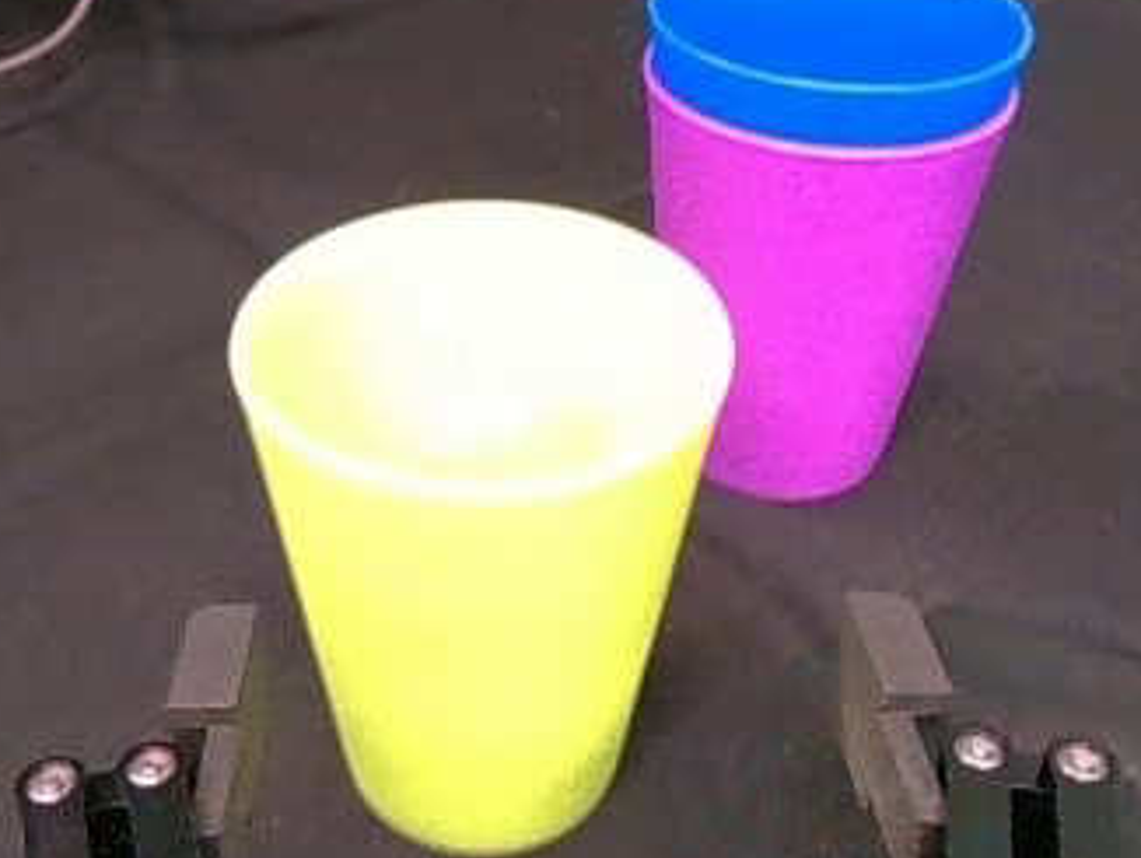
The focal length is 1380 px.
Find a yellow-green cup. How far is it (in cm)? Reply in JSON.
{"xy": [481, 516], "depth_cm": 15.0}
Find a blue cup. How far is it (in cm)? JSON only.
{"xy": [841, 40], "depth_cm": 26.3}
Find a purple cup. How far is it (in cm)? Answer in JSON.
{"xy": [831, 316], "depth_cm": 23.4}
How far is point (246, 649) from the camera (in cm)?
16.9
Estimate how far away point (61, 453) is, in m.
0.283
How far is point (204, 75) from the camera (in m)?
0.429
